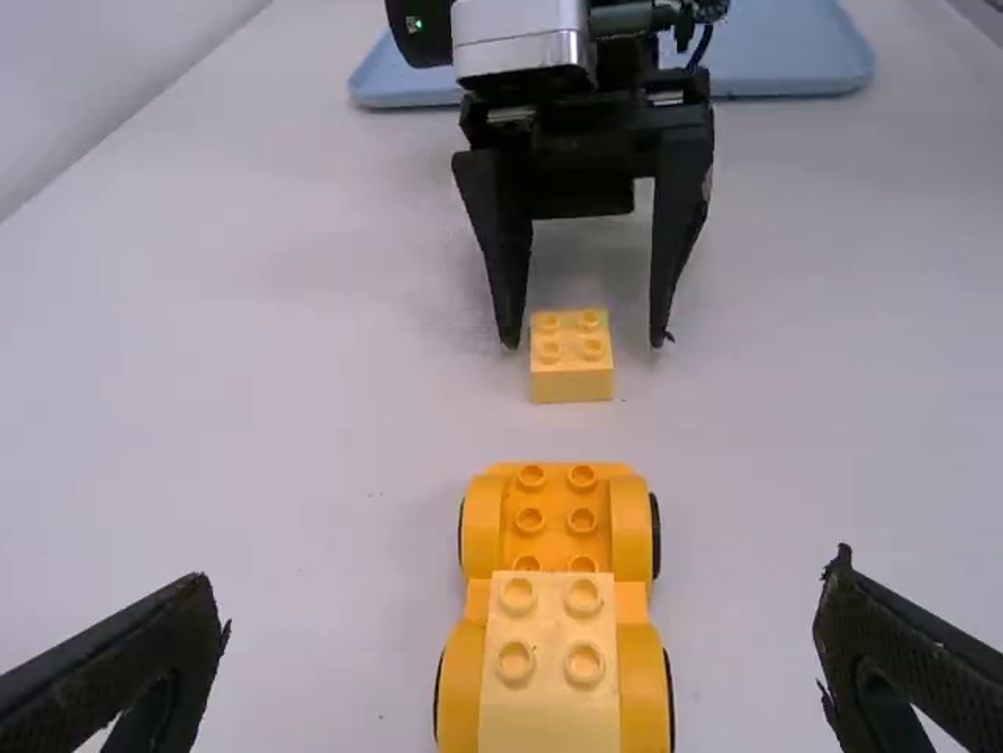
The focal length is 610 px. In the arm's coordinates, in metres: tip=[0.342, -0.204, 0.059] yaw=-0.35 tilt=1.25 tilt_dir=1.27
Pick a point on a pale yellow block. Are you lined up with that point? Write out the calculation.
Pale yellow block: pixel (547, 659)
Spot straight below the gripper: (557, 723)
Gap right in the picture ≈ -0.001 m
Gap up in the picture ≈ 0.015 m
Picture right, in the arm's axes = (cos(yaw), sin(yaw)) = (cos(-0.35), sin(-0.35)) = (0.939, -0.343)
Picture up, in the arm's axes = (-sin(yaw), cos(yaw)) = (0.343, 0.939)
Move = gap right · picture right + gap up · picture up = -0.001 · (0.939, -0.343) + 0.015 · (0.343, 0.939) = (0.004, 0.014) m
Target = tip + move = (0.342, -0.204) + (0.004, 0.014) = (0.346, -0.190) m
Distance to move = √(0.004² + 0.014²) = 0.015 m
Lined up (within 0.02 m)? 0.015 < 0.02, so yes
